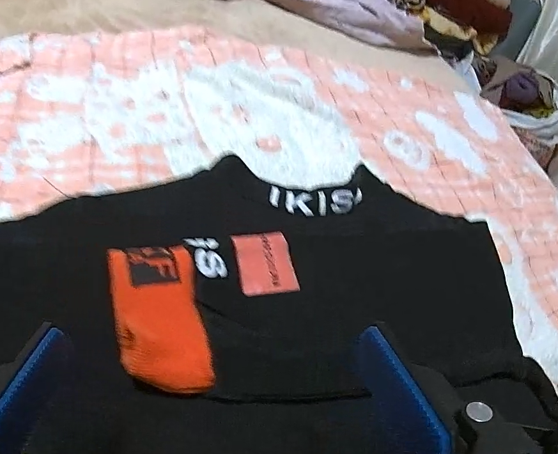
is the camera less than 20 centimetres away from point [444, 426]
yes
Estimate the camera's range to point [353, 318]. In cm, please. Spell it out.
twenty-seven centimetres
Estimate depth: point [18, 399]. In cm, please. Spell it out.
seven centimetres
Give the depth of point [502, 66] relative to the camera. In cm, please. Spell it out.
one hundred thirty-eight centimetres
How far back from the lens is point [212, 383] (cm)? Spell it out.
twenty centimetres
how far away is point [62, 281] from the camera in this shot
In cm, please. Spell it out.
twenty-one centimetres
